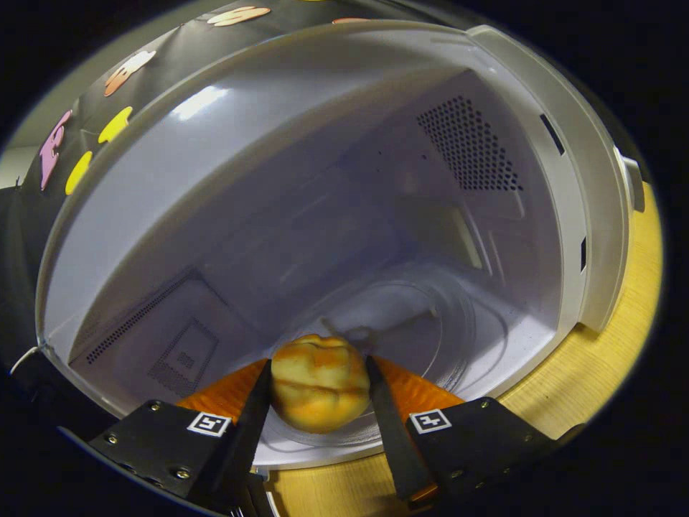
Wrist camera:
How far is it from the bread roll at pixel (319, 393) over to the surface at (472, 123) (inches)? A rough figure will do. Spell it out.
Answer: seven inches
Is the bread roll at pixel (319, 393) farther from the camera than the surface at (360, 250)? Write 1 for yes and 0 for no.
Answer: 0
I want to know how far the surface at (385, 333) is from the surface at (392, 301). (in inches) A rough figure will do. Spell it out.
Answer: two inches
what depth is the surface at (385, 333) at
(in inches) A rough figure will do. Spell it out.
Answer: eight inches
